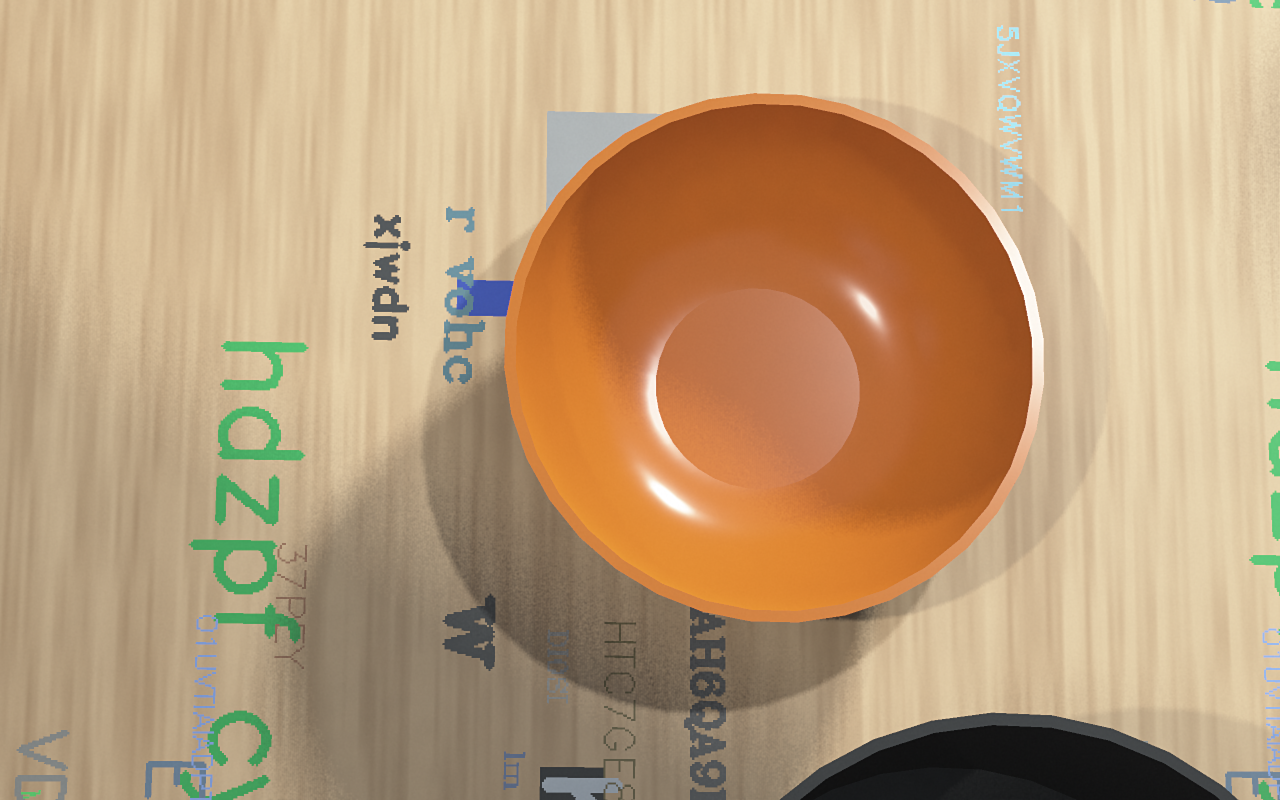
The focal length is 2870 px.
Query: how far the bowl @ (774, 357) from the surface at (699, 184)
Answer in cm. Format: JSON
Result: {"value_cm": 5.3}
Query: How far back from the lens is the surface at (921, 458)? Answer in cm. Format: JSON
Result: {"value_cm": 78.6}
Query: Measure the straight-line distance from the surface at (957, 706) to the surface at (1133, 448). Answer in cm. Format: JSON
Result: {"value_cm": 8.9}
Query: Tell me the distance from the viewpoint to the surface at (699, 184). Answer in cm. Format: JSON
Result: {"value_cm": 78.9}
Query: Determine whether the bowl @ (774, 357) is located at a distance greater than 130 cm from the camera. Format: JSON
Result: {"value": false}
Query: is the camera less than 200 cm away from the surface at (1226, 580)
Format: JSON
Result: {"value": true}
